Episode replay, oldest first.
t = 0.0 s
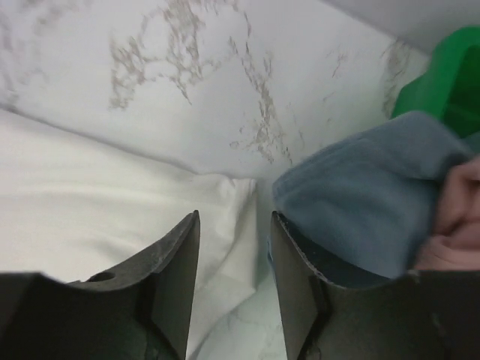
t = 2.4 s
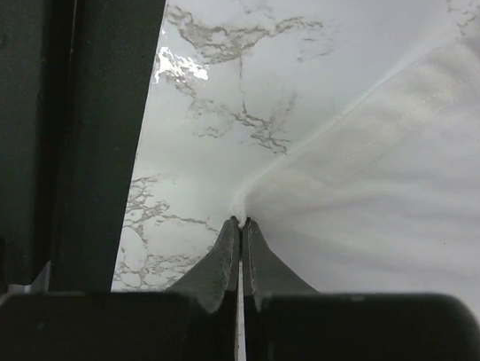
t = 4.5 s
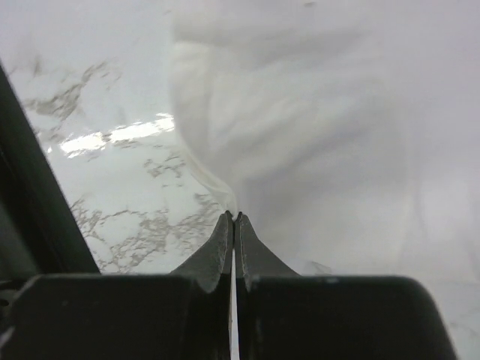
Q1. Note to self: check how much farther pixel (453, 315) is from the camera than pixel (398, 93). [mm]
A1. 79 mm

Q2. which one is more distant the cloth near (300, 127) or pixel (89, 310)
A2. The cloth near (300, 127)

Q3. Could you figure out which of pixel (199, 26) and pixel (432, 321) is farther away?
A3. Pixel (199, 26)

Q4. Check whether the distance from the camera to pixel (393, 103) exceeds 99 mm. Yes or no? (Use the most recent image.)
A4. Yes

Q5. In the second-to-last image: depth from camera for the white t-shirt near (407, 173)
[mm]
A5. 135 mm

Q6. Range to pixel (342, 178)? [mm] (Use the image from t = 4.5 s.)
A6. 196 mm

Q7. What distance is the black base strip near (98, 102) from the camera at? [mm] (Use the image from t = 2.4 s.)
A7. 132 mm

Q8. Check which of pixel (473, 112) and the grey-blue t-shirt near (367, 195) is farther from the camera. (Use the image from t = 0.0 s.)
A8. Pixel (473, 112)

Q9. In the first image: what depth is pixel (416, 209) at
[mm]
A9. 137 mm

